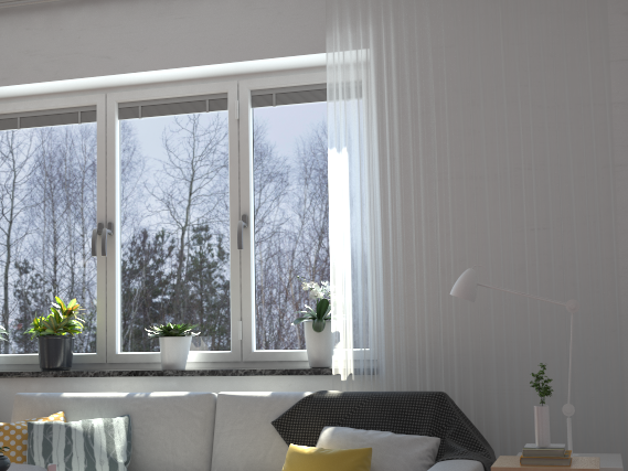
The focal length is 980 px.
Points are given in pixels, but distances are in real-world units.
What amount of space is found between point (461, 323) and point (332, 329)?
60cm

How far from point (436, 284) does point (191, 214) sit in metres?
1.44

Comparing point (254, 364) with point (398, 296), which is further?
point (254, 364)

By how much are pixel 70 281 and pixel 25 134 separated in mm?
880

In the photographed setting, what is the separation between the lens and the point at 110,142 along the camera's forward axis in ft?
17.2

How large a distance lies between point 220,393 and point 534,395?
1.39m

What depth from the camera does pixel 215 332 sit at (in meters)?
5.03

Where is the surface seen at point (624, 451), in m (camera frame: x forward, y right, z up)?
(4.12, 1.31, -0.91)

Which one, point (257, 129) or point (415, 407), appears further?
point (257, 129)

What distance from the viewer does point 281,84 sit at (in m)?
5.01

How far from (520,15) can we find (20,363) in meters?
3.15

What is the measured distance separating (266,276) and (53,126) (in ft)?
4.93

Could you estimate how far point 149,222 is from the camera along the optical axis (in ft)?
17.0

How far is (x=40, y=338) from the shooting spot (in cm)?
501

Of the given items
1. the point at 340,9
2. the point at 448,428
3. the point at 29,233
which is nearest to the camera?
the point at 448,428

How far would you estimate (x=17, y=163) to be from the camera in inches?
215

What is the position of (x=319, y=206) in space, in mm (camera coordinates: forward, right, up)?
(4932, 28, 144)

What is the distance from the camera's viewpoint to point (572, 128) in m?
4.31

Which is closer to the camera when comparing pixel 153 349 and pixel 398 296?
pixel 398 296

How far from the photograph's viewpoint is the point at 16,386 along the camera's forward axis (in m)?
5.04

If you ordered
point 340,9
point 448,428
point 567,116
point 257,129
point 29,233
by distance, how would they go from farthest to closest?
point 29,233, point 257,129, point 340,9, point 567,116, point 448,428

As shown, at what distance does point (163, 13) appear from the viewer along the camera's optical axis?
16.4 ft

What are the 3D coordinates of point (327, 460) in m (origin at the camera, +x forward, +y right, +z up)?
(3.73, 0.05, -0.86)
